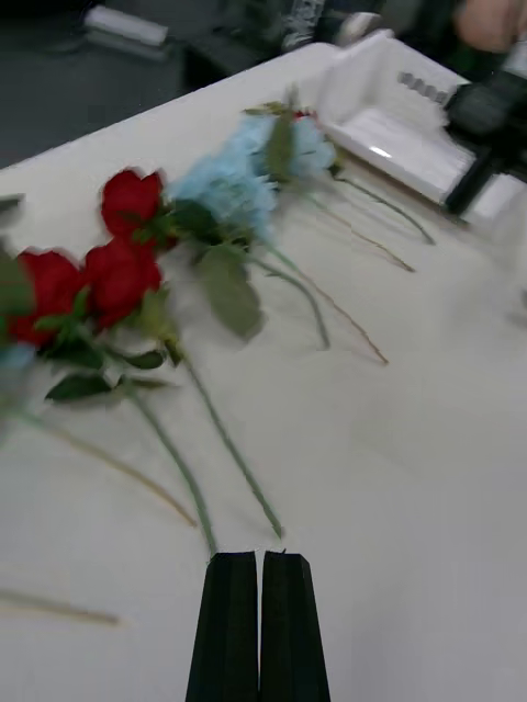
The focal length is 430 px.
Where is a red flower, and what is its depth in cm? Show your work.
Position in the image: (118, 279)
Edge pixels: (106, 245), (134, 309)
Size in the image = sqrt((134 - 106)^2 + (309 - 245)^2) = 70 px
Actual size ≈ 6.5 cm
Distance from the camera = focal length * actual size / size in the image = 430 * 6.5 / 70 = 39.9 cm
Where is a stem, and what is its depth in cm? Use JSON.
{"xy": [175, 349], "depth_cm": 36.2}
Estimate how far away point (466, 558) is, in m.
0.391
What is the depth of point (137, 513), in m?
0.337
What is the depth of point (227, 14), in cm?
280.5
